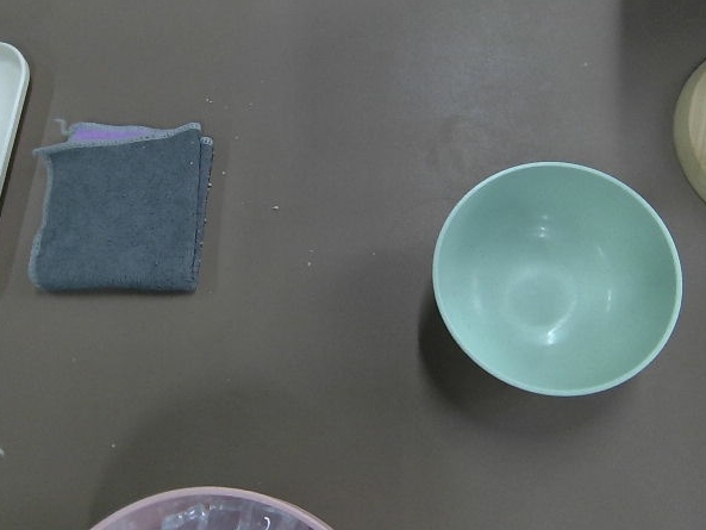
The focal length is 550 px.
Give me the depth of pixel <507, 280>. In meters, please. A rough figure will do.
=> Approx. 0.36 m
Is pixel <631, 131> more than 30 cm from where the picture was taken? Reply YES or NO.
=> YES
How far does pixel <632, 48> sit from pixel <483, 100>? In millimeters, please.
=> Approx. 113 mm
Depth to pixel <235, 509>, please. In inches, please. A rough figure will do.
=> Approx. 11 in
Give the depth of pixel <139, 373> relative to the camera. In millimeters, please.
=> Approx. 382 mm
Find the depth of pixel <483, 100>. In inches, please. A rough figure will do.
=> Approx. 16 in
